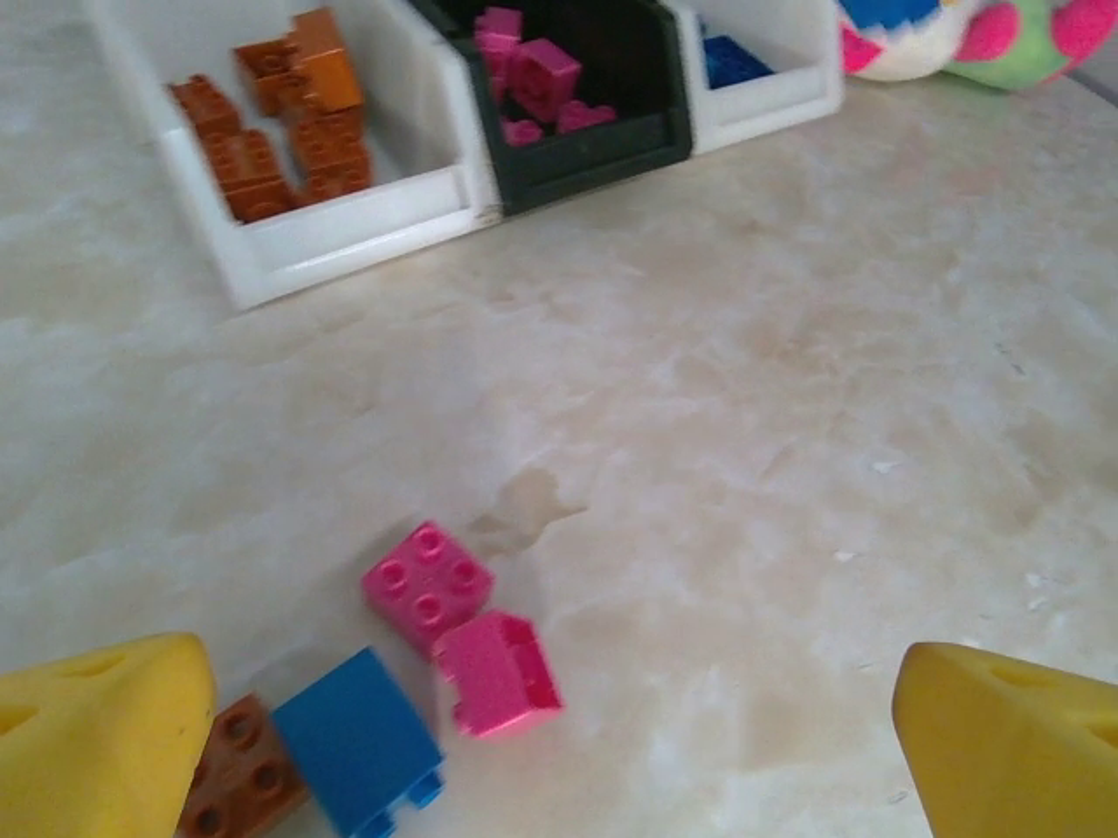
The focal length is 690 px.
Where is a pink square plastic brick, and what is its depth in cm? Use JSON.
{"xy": [428, 585], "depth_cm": 22.1}
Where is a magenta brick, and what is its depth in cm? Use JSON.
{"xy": [542, 74], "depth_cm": 37.8}
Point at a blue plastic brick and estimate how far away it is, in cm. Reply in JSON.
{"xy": [362, 749], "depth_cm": 18.2}
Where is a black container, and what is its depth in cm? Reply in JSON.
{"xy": [622, 42], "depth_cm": 35.9}
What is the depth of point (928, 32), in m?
0.435
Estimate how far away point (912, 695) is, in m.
0.091
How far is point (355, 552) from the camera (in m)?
0.244
